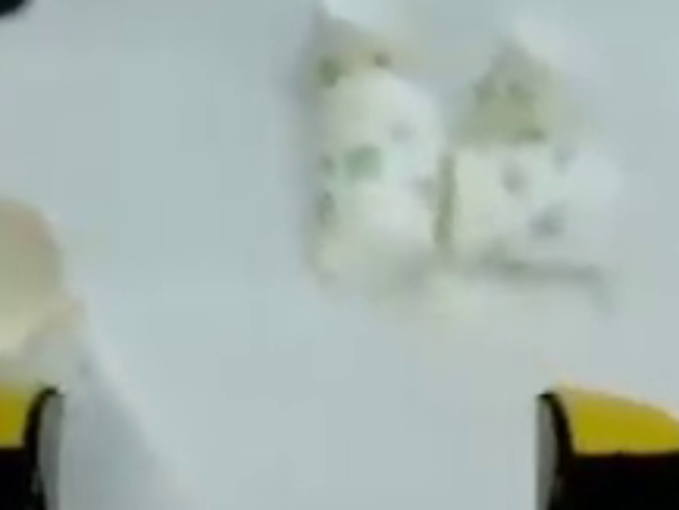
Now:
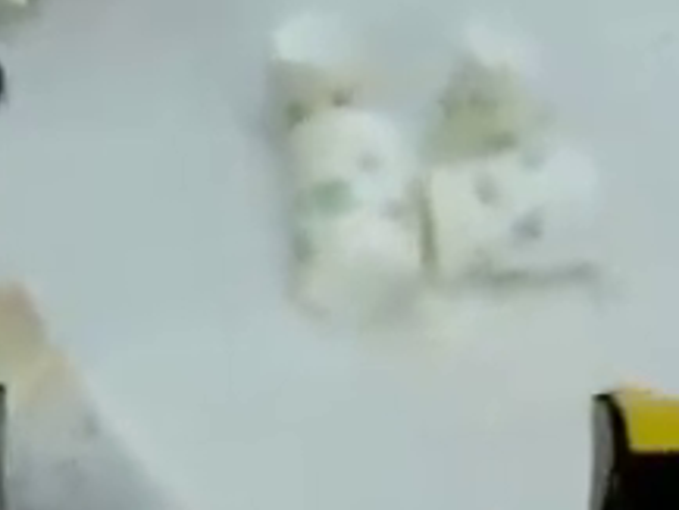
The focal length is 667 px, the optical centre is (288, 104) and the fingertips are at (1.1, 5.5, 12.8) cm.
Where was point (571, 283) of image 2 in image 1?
[577, 283]
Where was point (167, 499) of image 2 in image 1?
[155, 453]
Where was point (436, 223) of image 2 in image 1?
[457, 204]
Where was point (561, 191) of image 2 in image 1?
[584, 192]
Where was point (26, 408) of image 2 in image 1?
[32, 347]
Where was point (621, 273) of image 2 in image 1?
[629, 282]
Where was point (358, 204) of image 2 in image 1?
[385, 173]
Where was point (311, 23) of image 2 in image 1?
out of view
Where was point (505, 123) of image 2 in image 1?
[540, 117]
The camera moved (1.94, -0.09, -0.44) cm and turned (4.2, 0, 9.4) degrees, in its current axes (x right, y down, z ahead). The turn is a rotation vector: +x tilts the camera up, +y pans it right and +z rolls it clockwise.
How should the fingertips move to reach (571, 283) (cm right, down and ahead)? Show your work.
Same point in image 1: (577, 283)
Lens distortion: too large to triangulate
Depth by eye ~ 30.2 cm
Right of the camera ~ 14.0 cm
Down from the camera ~ 8.9 cm
Offset = (right, down, depth) - fingertips = (14.0, 8.9, 30.2) - (1.1, 5.5, 12.8) = (12.9, 3.4, 17.4) cm
Is that point where the fingertips would close? no
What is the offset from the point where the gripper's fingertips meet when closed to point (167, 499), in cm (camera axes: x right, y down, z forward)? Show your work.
Same point in image 1: (155, 453)
Lens distortion: too large to triangulate
Depth by eye ~ 23.9 cm
Right of the camera ~ -5.0 cm
Down from the camera ~ 16.4 cm
Offset = (right, down, depth) - fingertips = (-5.0, 16.4, 23.9) - (1.1, 5.5, 12.8) = (-6.1, 10.9, 11.1) cm
Is that point where the fingertips would close? no
